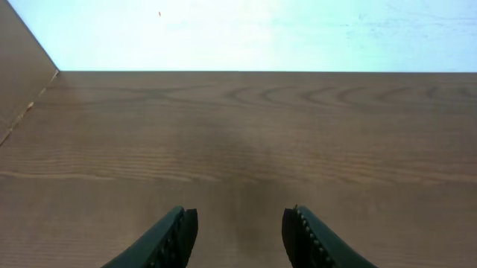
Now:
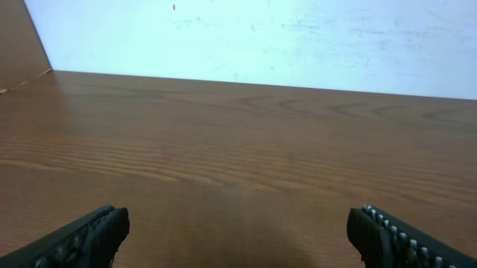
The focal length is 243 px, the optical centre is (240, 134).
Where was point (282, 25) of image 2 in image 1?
[260, 24]
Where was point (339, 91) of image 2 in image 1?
[312, 73]
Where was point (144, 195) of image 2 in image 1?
[171, 194]
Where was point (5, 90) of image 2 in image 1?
[32, 103]
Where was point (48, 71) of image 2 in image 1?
[56, 73]
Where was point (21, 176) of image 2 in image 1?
[86, 187]
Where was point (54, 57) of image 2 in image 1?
[58, 59]
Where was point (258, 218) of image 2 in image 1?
[245, 203]
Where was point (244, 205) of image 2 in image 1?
[236, 195]
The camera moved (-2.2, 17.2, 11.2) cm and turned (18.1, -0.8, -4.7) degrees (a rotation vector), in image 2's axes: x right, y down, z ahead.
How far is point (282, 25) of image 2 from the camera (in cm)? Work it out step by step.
Match in image 1: (260, 24)
Lens distortion: small
Corrected for the turn = (260, 24) rotated by (-18.1, 0.8, 4.7) degrees = (267, 109)
Shift in y = 109 - 25 = 84 px
Pixels from centre = 109 - 134 = -25 px
Depth = (focal length * move down - pixels from centre * move ahead) / shift = (243 * 17.2 - (-25) * 11.2) / 84 = (4179.6 - (-280)) / 84 = 4459.6 / 84 = 53.1 cm
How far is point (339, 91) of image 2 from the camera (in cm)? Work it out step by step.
Match in image 1: (312, 73)
Lens distortion: small
Corrected for the turn = (312, 73) rotated by (-18.1, 0.8, 4.7) degrees = (315, 157)
Shift in y = 157 - 91 = 66 px
Pixels from centre = 157 - 134 = 23 px
Depth = (focal length * move down - pixels from centre * move ahead) / shift = (243 * 17.2 - 23 * 11.2) / 66 = (4179.6 - 257.6) / 66 = 3922 / 66 = 59.4 cm
